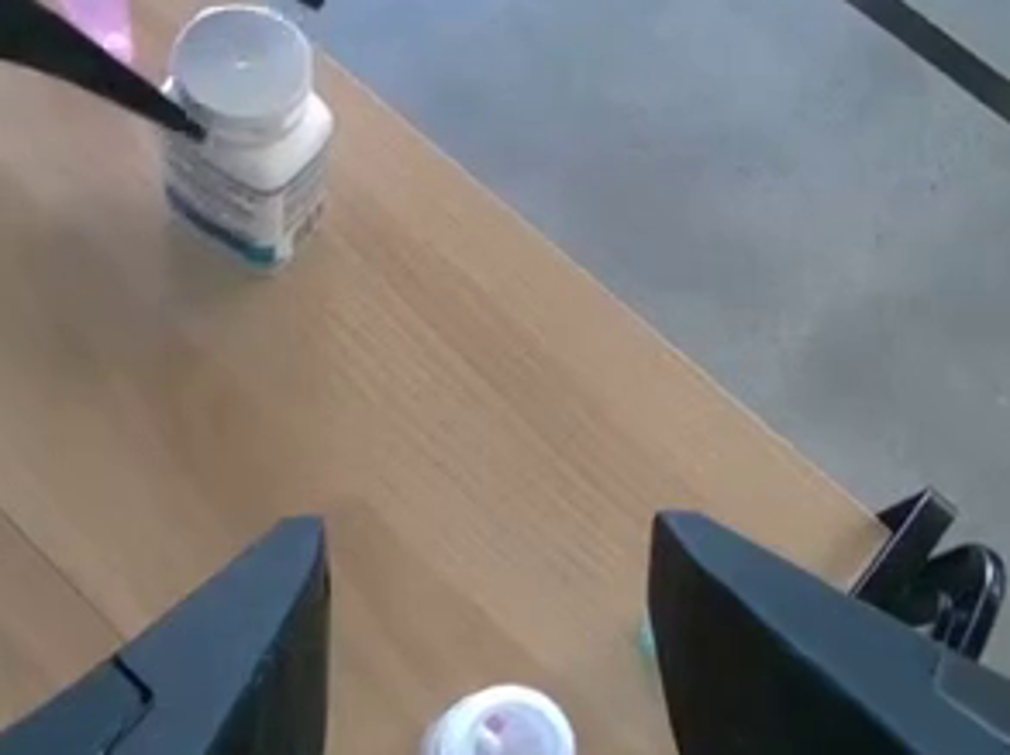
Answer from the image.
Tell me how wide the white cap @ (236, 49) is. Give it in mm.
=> About 39 millimetres, judging by the image.
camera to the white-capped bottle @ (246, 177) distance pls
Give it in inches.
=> It's about 13.1 inches away.
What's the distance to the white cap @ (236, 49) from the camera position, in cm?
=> Roughly 31.6 centimetres.
